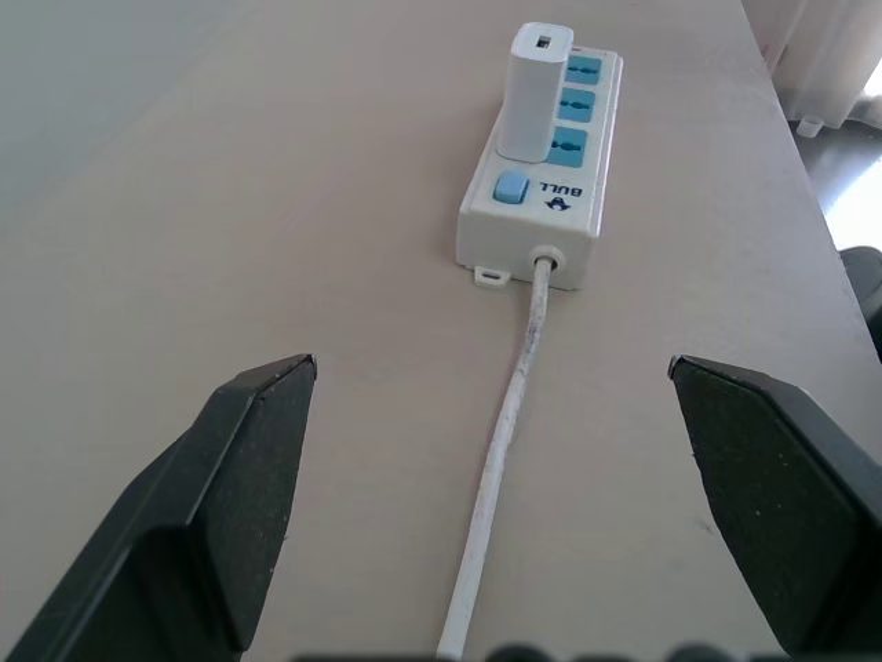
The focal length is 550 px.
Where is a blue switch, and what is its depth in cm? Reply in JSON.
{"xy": [513, 182], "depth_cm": 22.3}
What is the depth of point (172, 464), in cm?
6.4
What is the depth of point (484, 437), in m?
0.192
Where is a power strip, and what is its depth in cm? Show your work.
Position in the image: (525, 213)
Edges: (481, 159), (606, 176)
Apparent size = √((606 − 481)² + (176 − 159)²) = 126 px
Physical size ≈ 5.4 cm
Depth = focal length × physical size ÷ apparent size = 550 × 5.4 ÷ 126 = 23.6 cm
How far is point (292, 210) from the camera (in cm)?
27.0
